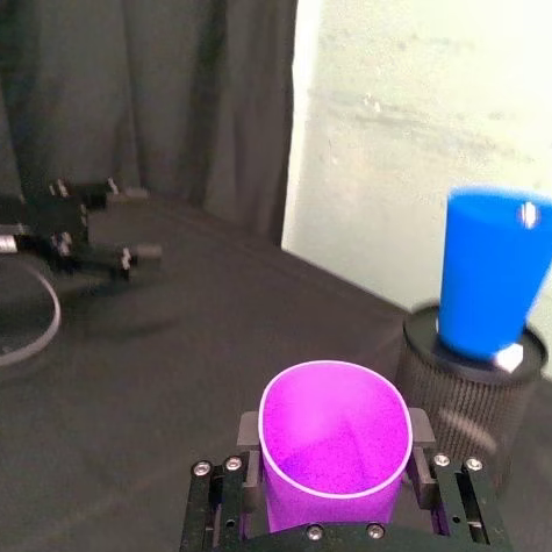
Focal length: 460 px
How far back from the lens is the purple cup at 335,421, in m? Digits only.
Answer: 0.17
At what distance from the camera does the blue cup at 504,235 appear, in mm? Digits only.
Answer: 218
